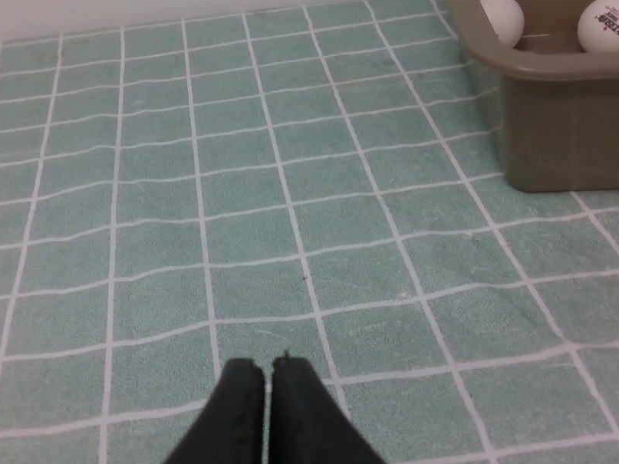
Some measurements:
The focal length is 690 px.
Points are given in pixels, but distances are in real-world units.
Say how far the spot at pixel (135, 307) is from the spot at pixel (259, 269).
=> Approximately 61 mm.
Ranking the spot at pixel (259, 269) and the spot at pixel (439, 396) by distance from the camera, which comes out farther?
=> The spot at pixel (259, 269).
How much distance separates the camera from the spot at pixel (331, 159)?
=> Approximately 396 mm.
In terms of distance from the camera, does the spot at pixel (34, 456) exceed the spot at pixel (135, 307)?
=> No.
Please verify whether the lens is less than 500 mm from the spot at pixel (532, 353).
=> Yes.
